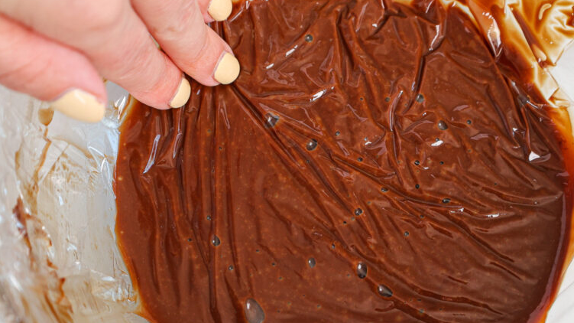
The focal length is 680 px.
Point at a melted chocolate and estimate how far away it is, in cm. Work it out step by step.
Position in the image: (350, 203)
Edge pixels: (124, 257), (572, 151)
Apparent size = sqrt((572 - 124)^2 + (257 - 151)^2) = 460 px
Actual size ≈ 15.0 cm
Distance = focal length * actual size / apparent size = 680 * 15.0 / 460 = 22.2 cm
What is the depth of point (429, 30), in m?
0.238
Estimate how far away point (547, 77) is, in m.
0.234
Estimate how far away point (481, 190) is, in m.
0.223
